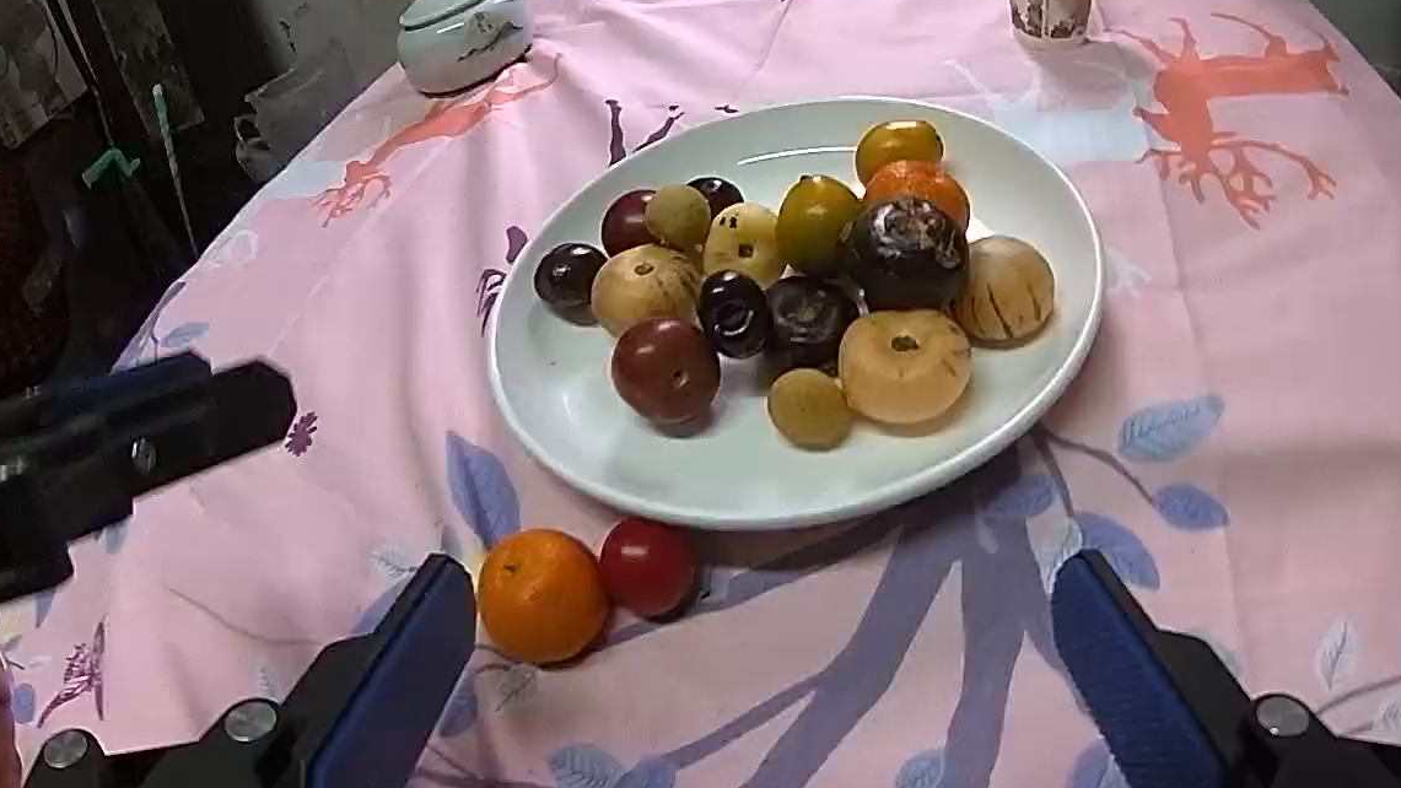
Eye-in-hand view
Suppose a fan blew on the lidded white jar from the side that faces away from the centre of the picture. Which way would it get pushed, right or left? Right
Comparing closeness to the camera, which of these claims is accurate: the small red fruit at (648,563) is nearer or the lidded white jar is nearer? The small red fruit is nearer
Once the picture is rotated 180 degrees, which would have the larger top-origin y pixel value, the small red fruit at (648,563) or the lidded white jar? The lidded white jar
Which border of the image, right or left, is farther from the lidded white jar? Right
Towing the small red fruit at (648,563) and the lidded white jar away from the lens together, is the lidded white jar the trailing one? No
